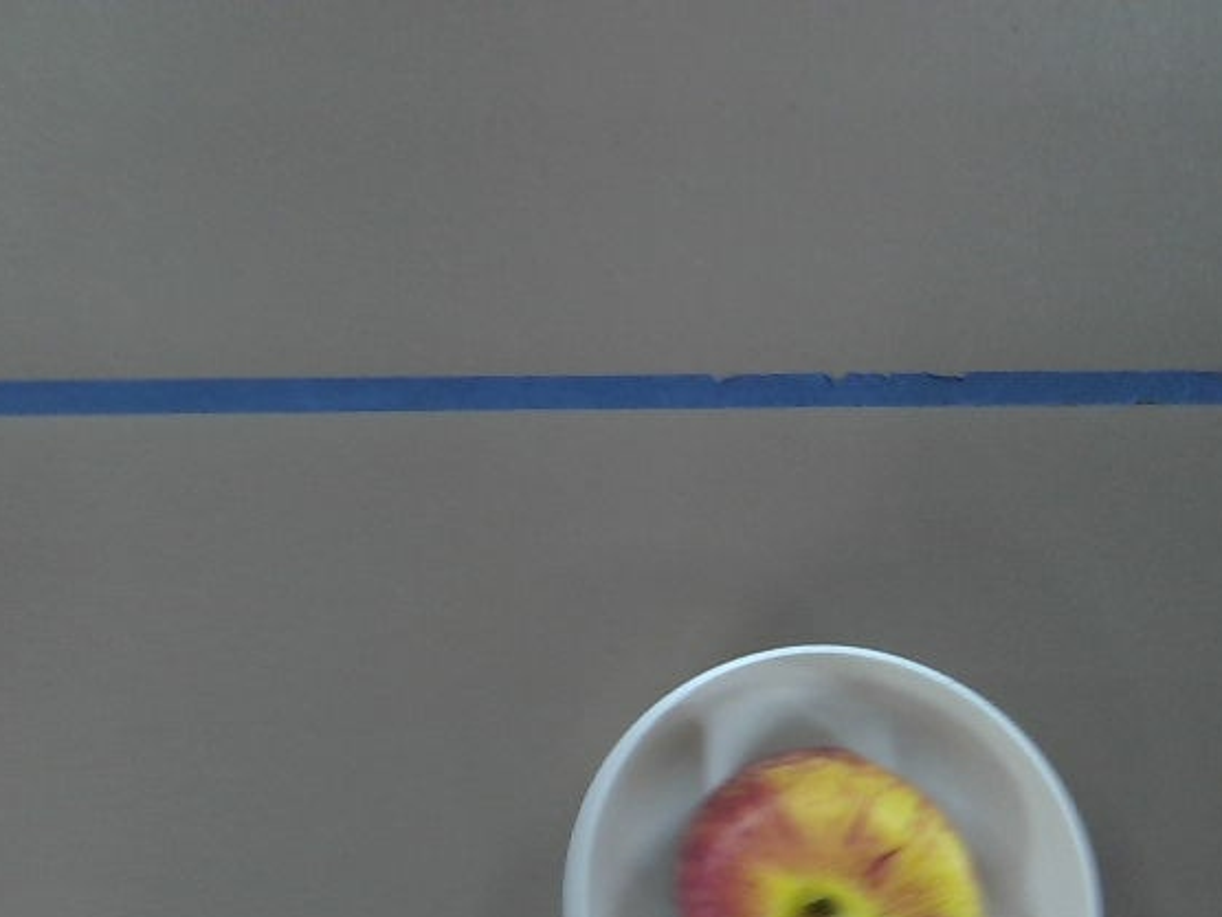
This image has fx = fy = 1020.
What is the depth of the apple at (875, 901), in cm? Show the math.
Actual span ≈ 7.7 cm
Endpoints: (680, 901), (981, 901)
Span in pixels = 981 - 680 = 301 px
Depth = focal length · actual span / span in pixels = 1020 · 7.7 / 301 = 26.1 cm
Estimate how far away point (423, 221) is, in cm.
34.6
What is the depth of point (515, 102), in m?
0.35
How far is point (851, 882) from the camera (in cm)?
25.6
